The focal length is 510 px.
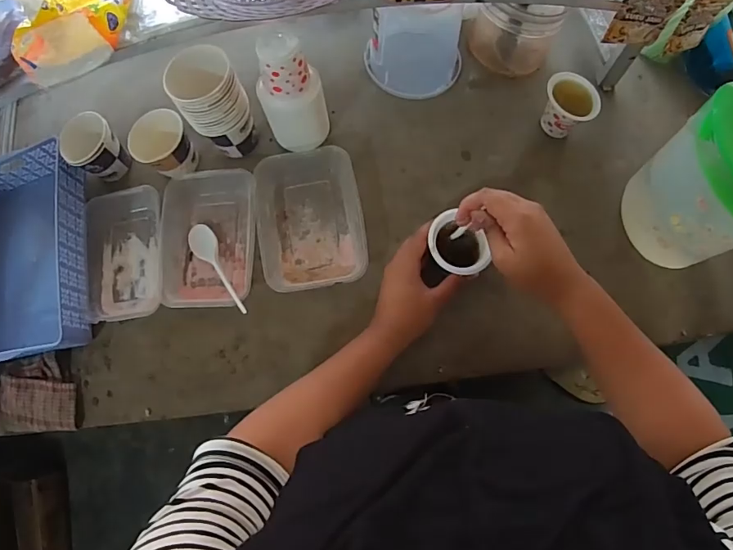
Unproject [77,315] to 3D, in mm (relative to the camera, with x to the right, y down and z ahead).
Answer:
(-359, 41, 552)

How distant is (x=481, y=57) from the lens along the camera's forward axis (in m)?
0.664

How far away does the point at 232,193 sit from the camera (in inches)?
24.81

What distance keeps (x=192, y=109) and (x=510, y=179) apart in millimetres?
401

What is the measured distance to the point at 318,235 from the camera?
2.020 ft

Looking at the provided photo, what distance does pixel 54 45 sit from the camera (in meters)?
0.418

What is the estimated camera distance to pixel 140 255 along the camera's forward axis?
24.33 inches

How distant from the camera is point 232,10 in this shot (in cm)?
46.3

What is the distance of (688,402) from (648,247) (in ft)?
0.862

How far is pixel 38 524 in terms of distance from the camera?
115.0cm

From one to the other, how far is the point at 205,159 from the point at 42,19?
306 millimetres

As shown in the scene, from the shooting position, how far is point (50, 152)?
57.6 cm

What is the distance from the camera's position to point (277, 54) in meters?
0.470

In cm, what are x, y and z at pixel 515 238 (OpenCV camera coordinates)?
(13.2, -3.4, 43.5)

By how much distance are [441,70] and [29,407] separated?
71.2cm

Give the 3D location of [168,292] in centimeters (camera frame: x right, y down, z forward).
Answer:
(-24.2, 1.7, 58.6)
